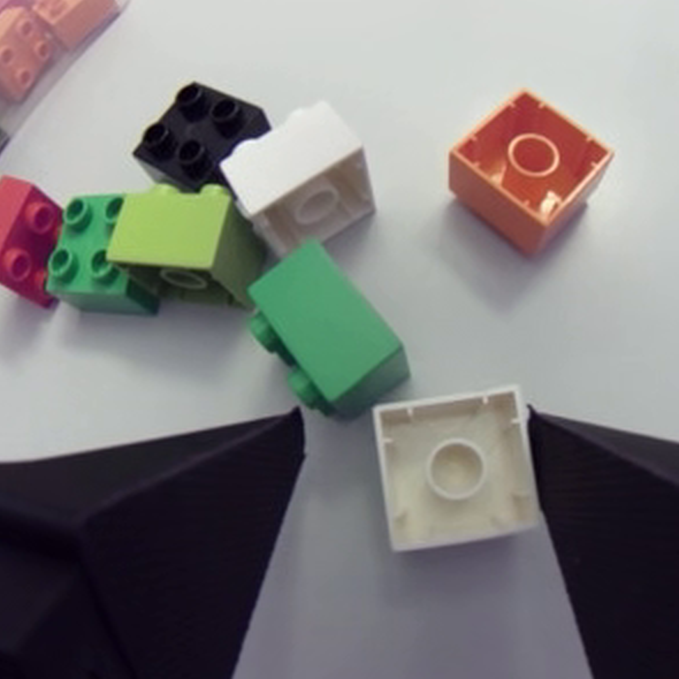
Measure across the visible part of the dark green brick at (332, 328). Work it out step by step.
Actual size ≈ 2.1 cm
Edge pixels: (289, 364), (367, 299)
Size in pixels = sqrt((367 - 289)^2 + (364 - 299)^2) = 102 px
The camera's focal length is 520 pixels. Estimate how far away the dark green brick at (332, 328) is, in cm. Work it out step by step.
Distance = focal length * actual size / size in pixels = 520 * 2.1 / 102 = 10.7 cm
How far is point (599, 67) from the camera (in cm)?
16.7
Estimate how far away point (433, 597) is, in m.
0.114
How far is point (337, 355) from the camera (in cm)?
10.3
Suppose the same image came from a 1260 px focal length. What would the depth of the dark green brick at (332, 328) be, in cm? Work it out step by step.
Distance = focal length * actual size / size in pixels = 1260 * 2.1 / 102 = 25.9 cm
